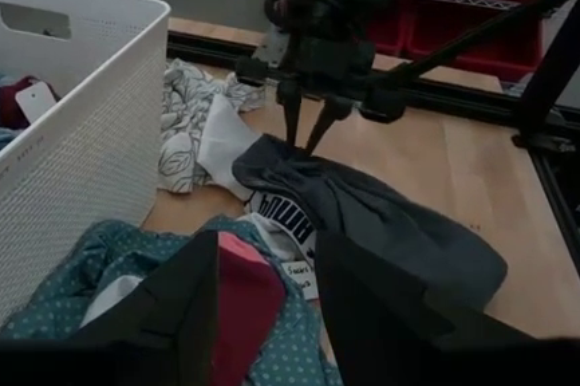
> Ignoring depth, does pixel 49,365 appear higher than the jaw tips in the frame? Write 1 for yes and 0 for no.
0
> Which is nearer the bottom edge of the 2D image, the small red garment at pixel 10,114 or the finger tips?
the finger tips
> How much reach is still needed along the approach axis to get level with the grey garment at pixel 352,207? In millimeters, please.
approx. 276 mm
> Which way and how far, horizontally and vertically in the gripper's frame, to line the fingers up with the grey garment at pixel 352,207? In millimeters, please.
104 mm right, 110 mm down
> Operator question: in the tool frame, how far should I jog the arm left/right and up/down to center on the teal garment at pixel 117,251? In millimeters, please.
97 mm left, 112 mm down
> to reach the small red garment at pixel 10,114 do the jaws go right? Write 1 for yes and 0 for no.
0
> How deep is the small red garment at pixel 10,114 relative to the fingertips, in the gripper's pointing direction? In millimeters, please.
approx. 233 mm
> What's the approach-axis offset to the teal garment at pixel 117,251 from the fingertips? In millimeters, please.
approx. 195 mm
